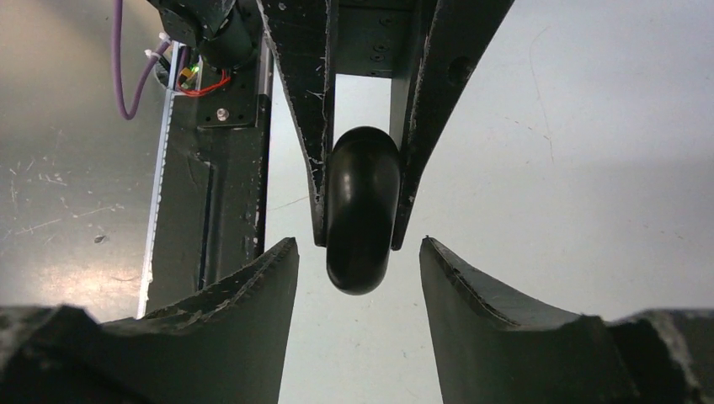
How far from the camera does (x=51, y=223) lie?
419 mm

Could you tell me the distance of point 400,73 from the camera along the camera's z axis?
0.425 feet

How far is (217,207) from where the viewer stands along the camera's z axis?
403 mm

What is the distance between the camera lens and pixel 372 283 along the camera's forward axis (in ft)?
0.435

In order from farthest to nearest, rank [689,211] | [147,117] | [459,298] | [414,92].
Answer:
[147,117], [689,211], [414,92], [459,298]

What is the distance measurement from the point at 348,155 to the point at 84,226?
43.2 centimetres

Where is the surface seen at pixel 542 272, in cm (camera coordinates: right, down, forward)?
(18.0, 6.8, 35.5)

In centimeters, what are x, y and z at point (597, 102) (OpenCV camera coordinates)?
(25.7, -11.0, 38.8)

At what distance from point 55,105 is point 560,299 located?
633 mm

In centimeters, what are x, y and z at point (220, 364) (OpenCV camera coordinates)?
(-2.6, 3.0, 6.7)

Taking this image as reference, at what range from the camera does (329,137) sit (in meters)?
0.124

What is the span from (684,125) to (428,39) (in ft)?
1.375

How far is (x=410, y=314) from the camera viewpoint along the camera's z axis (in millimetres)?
359

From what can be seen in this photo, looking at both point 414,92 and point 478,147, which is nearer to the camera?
point 414,92

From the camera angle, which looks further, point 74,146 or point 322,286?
point 74,146

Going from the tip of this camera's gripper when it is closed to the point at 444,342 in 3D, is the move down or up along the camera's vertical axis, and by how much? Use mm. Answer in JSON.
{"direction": "down", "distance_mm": 24}

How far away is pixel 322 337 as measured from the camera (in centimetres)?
36.2

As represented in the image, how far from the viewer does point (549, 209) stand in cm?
36.8

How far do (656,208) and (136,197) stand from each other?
0.557 m

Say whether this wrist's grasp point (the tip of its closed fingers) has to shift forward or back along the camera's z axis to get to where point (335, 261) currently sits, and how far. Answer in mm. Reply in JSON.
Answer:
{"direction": "back", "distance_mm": 21}

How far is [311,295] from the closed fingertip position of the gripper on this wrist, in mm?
242

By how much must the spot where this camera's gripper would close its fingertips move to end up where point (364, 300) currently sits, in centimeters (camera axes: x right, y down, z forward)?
(0.5, 8.1, 21.7)

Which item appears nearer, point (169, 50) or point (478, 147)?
point (478, 147)

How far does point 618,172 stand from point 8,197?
2.275ft

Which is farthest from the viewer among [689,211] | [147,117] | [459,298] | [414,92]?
[147,117]

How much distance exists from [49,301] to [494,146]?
51.8 cm

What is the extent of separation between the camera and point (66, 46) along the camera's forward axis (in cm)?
48.0
